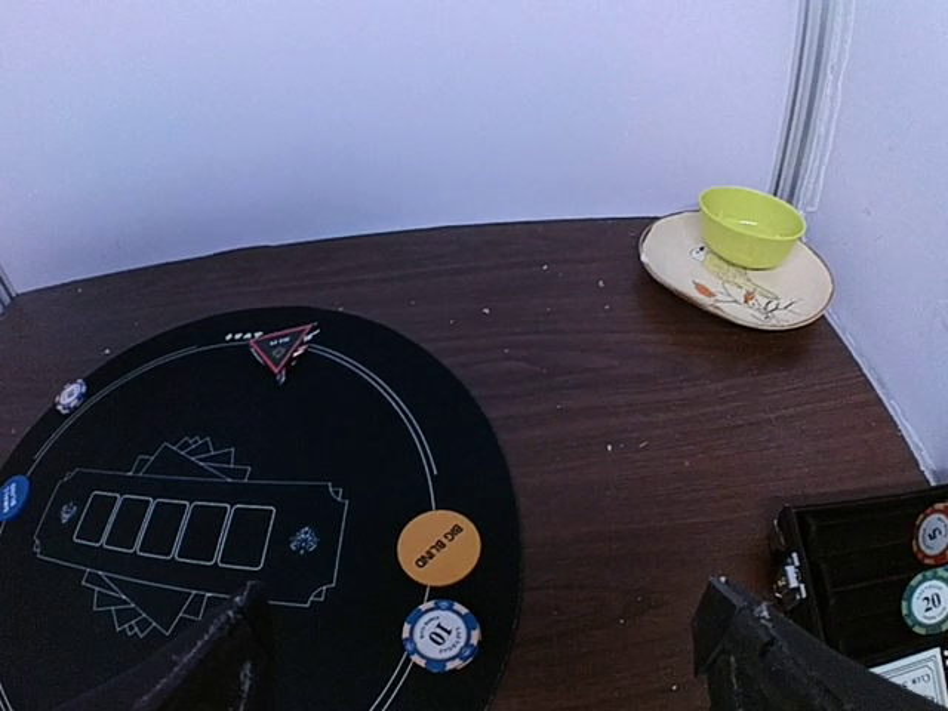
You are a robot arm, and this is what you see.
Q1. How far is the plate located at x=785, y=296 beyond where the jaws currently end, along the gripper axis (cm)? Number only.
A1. 33.7

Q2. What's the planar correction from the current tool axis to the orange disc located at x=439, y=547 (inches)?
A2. left: 1.0, down: 5.0

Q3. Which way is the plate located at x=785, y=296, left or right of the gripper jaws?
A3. right

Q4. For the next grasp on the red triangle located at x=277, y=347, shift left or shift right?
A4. left

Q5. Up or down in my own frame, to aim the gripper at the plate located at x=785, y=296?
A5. down

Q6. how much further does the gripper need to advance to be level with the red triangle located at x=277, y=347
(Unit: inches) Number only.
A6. 12.2

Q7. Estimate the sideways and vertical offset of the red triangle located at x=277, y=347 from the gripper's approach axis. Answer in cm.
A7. left: 17.7, down: 7.3

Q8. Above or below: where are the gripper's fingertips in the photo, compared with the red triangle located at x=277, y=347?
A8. below

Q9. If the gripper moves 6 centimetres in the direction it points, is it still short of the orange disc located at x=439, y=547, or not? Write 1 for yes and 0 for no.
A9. 1

